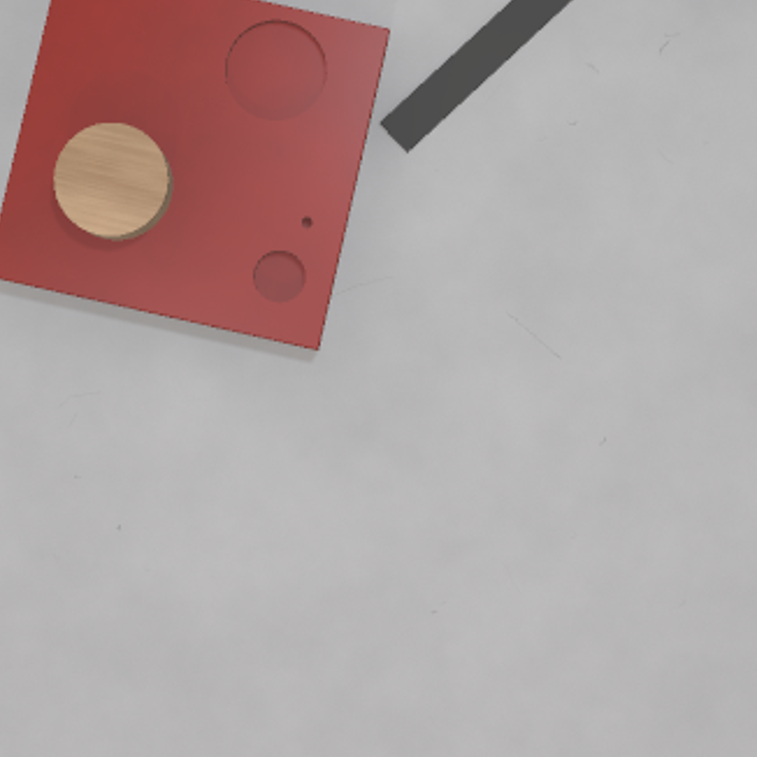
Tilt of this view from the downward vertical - 1 degree
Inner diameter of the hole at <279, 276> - 0.025 m
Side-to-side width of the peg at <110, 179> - 0.052 m
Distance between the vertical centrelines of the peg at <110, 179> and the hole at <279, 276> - 0.088 m
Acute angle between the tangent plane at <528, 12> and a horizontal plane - 0 degrees
